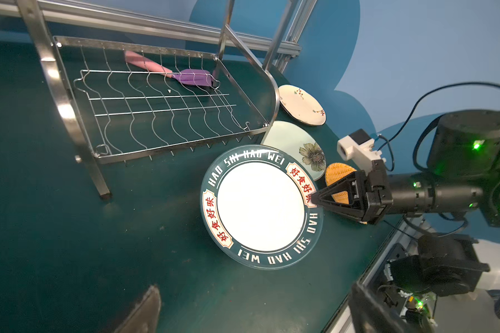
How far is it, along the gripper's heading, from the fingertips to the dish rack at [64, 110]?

13.5 centimetres

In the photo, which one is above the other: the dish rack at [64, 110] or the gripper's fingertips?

The dish rack at [64, 110]

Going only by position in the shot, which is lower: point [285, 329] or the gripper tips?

Point [285, 329]

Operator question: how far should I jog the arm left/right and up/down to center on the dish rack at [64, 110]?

Left by 18.4 centimetres; up by 6.7 centimetres

